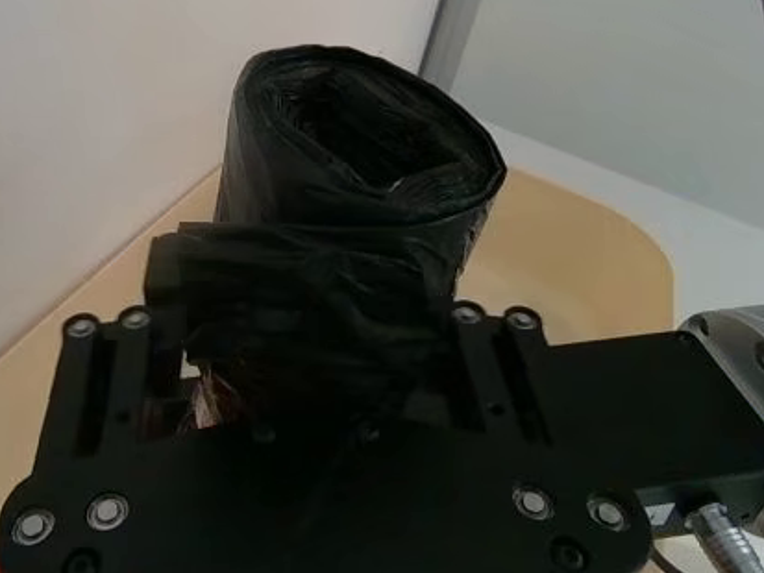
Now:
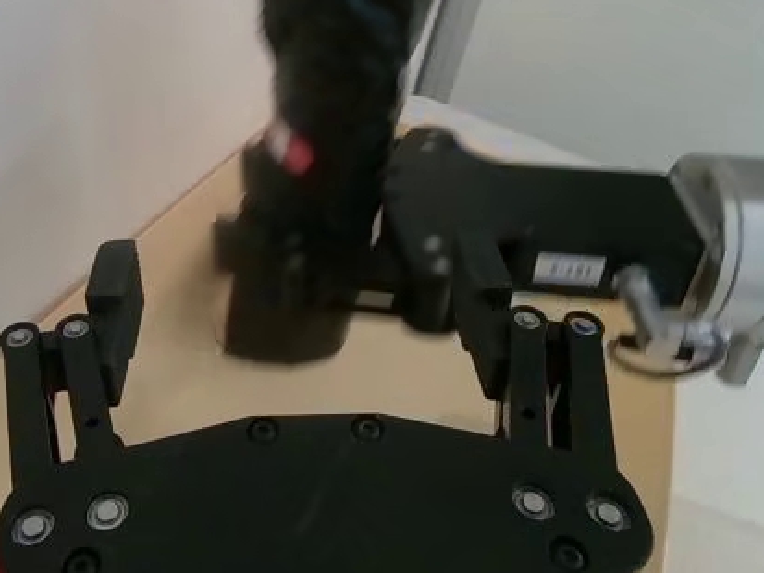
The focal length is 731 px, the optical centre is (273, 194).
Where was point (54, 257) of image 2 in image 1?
[52, 260]
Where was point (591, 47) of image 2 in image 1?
[589, 47]
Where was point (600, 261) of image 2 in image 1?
moved
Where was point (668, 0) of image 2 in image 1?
[666, 1]
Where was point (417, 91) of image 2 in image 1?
hidden
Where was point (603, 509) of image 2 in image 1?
on the gripper
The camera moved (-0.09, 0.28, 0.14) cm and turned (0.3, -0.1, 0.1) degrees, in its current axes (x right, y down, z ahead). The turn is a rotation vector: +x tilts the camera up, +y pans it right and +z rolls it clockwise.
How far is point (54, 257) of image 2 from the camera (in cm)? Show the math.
Match in image 1: (52, 260)
Lens distortion: small
Corrected for the turn = (52, 260) rotated by (-0.3, 0.1, -0.1) degrees = (53, 264)
Disparity in y = 264 - 257 = 7 px, too small to triangulate
Depth ≈ 30.6 cm
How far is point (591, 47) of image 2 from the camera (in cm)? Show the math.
Match in image 1: (589, 47)
Lens distortion: small
Corrected for the turn = (589, 47) rotated by (-0.3, 0.1, -0.1) degrees = (590, 50)
Disparity in y = 50 - 47 = 3 px, too small to triangulate
Depth ≈ 74.8 cm
